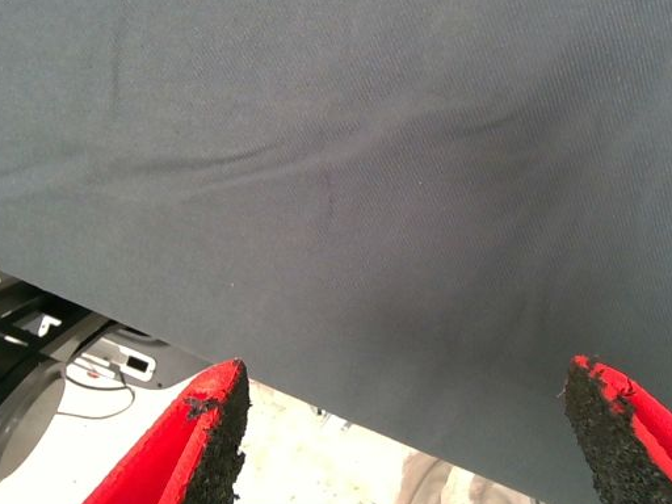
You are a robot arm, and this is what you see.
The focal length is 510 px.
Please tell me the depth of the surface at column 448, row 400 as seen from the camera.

About 0.209 metres

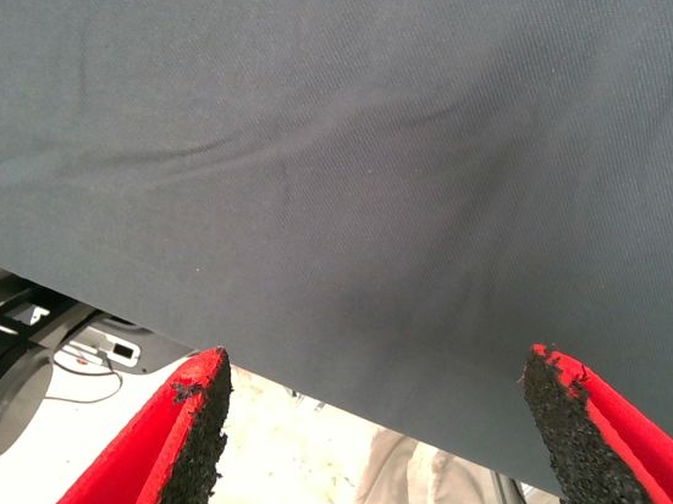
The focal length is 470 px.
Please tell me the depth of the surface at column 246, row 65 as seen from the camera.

About 0.156 metres

